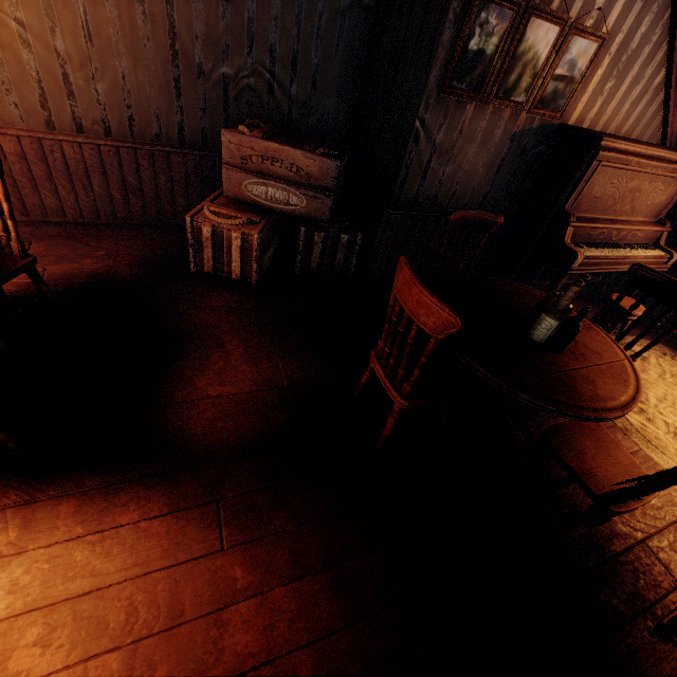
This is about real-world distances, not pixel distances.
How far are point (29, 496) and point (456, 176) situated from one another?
414 cm

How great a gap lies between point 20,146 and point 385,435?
4140mm

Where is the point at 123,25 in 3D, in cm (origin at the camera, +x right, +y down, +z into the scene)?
(-182, -265, 287)

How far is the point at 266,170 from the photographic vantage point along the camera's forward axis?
3.13m

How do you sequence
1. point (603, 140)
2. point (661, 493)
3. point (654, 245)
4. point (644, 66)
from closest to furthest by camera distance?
point (661, 493) → point (603, 140) → point (644, 66) → point (654, 245)

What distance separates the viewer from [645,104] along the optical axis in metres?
3.70

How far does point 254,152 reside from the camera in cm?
305

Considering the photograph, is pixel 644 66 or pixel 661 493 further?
pixel 644 66

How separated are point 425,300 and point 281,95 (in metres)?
3.25

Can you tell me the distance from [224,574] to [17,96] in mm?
4143

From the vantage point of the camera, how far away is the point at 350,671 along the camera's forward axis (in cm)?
150

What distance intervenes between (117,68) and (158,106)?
0.38m

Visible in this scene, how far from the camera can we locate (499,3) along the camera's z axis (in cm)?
255

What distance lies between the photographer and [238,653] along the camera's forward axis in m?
1.47

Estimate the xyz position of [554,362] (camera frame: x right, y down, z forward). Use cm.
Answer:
(136, 15, 213)

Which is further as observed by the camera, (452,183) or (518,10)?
(452,183)

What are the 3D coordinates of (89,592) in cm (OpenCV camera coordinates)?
(-111, 114, 151)

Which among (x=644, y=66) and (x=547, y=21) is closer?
(x=547, y=21)

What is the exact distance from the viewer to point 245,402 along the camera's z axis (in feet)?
7.93

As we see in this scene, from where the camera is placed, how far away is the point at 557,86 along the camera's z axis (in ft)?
10.4

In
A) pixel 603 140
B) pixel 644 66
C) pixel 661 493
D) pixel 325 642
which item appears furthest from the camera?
pixel 644 66

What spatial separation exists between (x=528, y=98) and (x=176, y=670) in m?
4.70

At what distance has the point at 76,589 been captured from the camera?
1.51m
